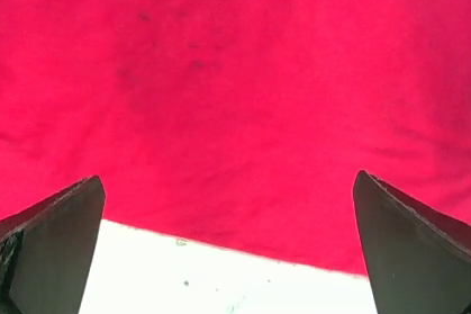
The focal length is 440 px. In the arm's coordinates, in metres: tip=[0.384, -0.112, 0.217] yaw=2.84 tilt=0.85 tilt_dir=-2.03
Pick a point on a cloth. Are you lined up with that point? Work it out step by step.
Cloth: at (220, 36)
Spot straight below the gripper: (184, 144)
Gap right in the image: about 0.028 m
Gap up in the image: about 0.084 m
Image right, in the arm's axes = (cos(yaw), sin(yaw)) = (cos(2.84), sin(2.84)) = (-0.955, 0.297)
Image up, in the arm's axes = (-sin(yaw), cos(yaw)) = (-0.297, -0.955)
Move = gap right * image right + gap up * image up = 0.028 * (-0.955, 0.297) + 0.084 * (-0.297, -0.955) = (-0.052, -0.072) m
New position = tip + move = (0.384, -0.112) + (-0.052, -0.072) = (0.332, -0.184) m
Distance to move = sqrt((-0.052)^2 + (-0.072)^2) = 0.089 m
Lined up (within 0.02 m)? 0.089 >= 0.02, so no
